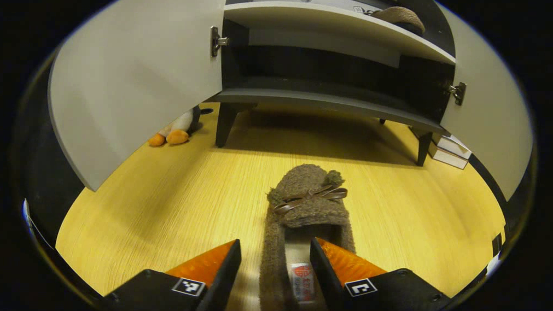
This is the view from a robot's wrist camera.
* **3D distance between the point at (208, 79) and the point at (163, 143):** 9 inches.
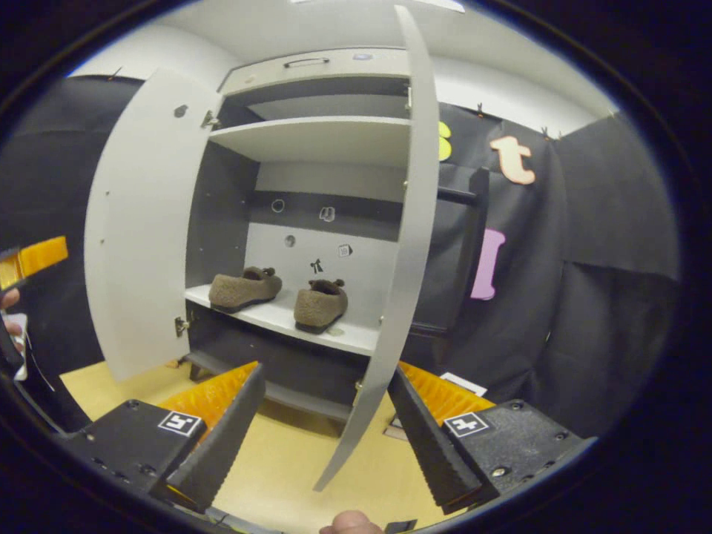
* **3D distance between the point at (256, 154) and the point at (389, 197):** 17 inches.
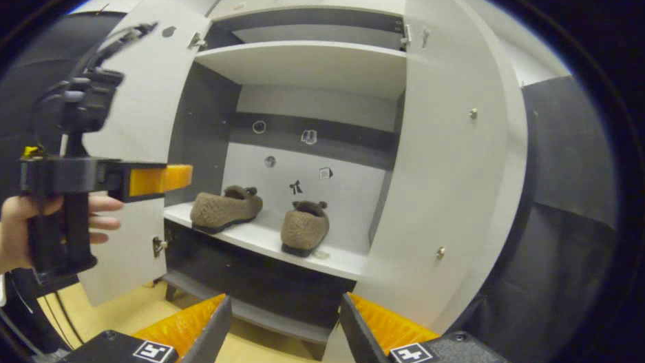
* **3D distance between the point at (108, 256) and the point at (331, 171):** 24 inches.
